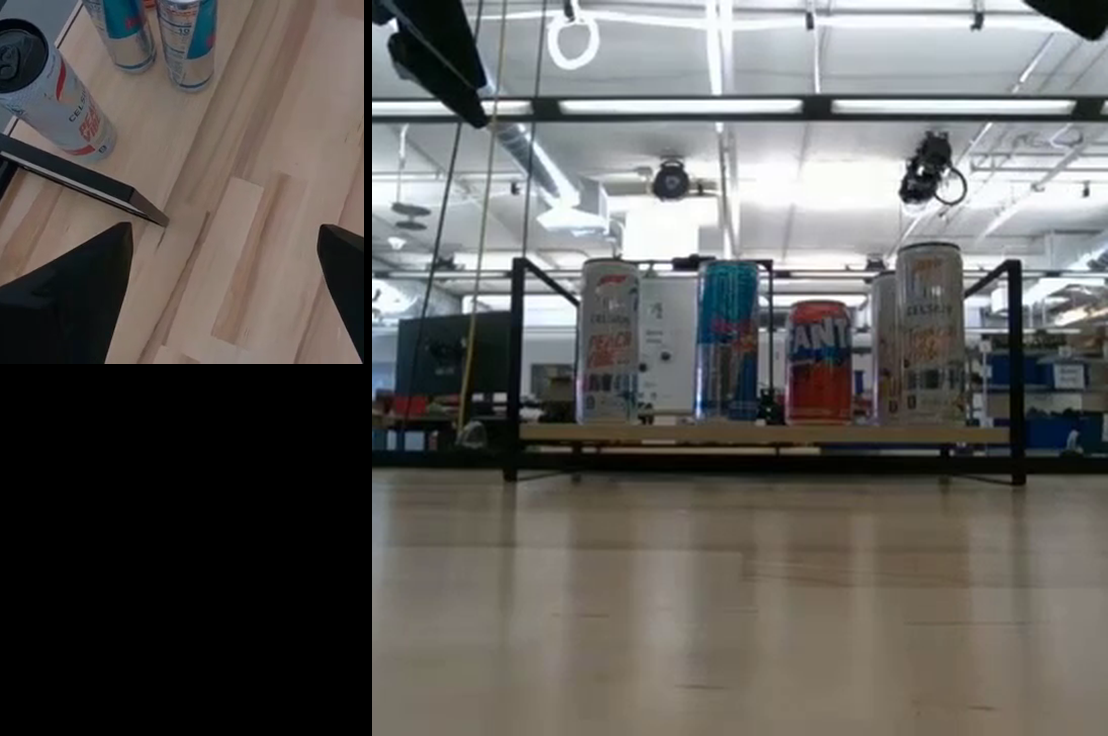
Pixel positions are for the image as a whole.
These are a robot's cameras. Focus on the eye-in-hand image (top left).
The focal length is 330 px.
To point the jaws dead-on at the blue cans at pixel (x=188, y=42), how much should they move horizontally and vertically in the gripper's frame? left by 0.025 metres and up by 0.075 metres
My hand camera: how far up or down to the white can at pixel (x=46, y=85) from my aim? up by 0.044 metres
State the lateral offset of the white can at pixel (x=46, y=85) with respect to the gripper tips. left by 0.116 metres
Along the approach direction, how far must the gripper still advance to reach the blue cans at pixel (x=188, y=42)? roughly 0.211 metres
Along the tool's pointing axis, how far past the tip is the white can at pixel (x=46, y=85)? roughly 0.130 metres
